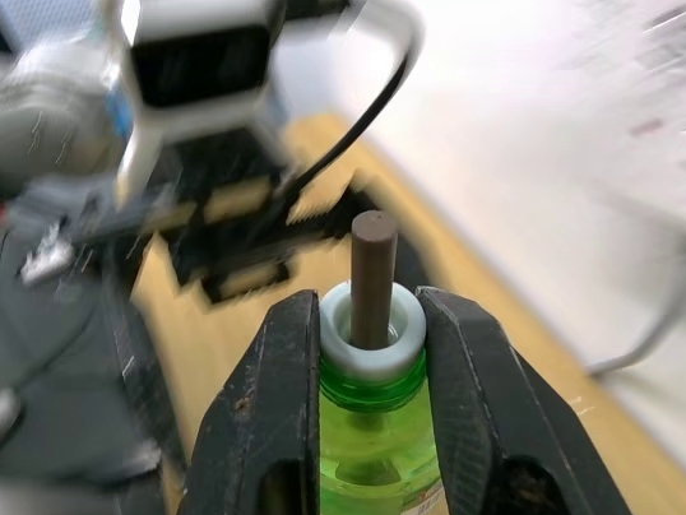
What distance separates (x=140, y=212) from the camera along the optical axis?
14.5cm

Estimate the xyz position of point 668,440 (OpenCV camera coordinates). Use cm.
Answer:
(21.3, 12.0, 33.1)

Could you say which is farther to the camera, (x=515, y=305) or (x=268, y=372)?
(x=515, y=305)

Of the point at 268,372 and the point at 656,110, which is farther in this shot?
the point at 656,110

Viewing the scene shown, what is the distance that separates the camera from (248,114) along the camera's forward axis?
16.0 centimetres

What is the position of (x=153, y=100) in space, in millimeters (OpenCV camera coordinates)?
(-52, -43, 134)

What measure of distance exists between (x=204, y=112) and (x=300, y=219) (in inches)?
1.88

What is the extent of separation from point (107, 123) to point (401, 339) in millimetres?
193

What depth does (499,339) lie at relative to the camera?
77 millimetres

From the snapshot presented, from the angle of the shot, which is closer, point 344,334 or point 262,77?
point 344,334

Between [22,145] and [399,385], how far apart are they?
0.726ft

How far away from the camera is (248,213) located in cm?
16.2

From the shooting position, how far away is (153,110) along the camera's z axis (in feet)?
0.453

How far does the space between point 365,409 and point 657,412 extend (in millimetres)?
324

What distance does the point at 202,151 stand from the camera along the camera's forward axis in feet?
0.526

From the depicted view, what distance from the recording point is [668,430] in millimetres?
329

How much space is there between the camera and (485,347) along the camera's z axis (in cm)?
7.5
